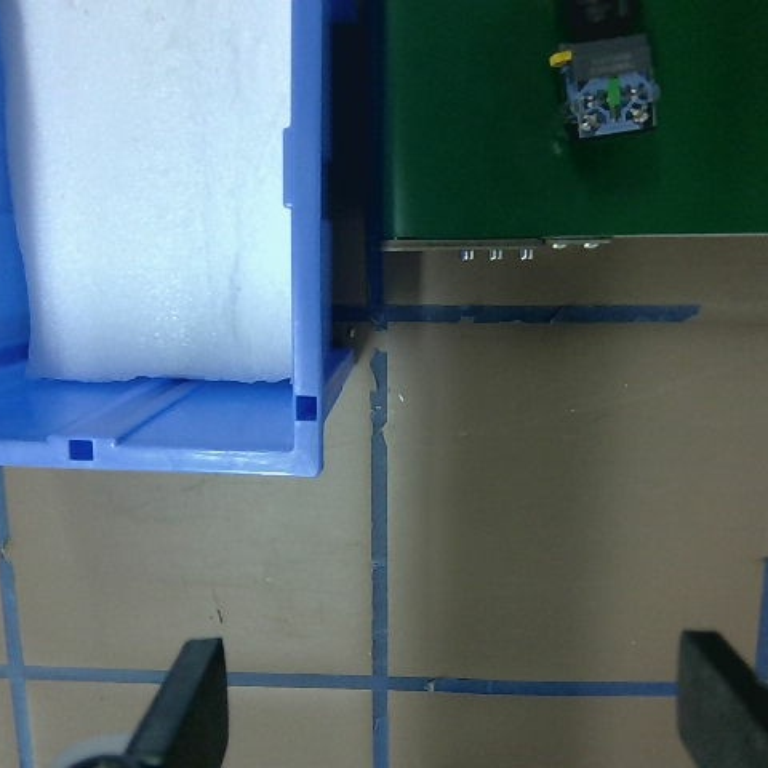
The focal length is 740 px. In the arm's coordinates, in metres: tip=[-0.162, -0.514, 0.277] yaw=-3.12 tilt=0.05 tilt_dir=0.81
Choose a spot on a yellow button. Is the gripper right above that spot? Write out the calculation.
Yellow button: pixel (560, 60)
Where the gripper would land: (429, 411)
Error right in the picture ≈ 0.059 m
Error up in the picture ≈ 0.174 m
Picture right, in the arm's axes = (cos(yaw), sin(yaw)) = (cos(-3.12), sin(-3.12)) = (-1.000, -0.022)
Picture up, in the arm's axes = (-sin(yaw), cos(yaw)) = (0.022, -1.000)
Move = error right · picture right + error up · picture up = 0.059 · (-1.000, -0.022) + 0.174 · (0.022, -1.000) = (-0.055, -0.175) m
Goal = tip + move = (-0.162, -0.514) + (-0.055, -0.175) = (-0.217, -0.689) m
Distance to move = √((-0.055)² + (-0.175)²) = 0.183 m
Lined up (within 0.02 m)? 0.183 ≥ 0.02, so no
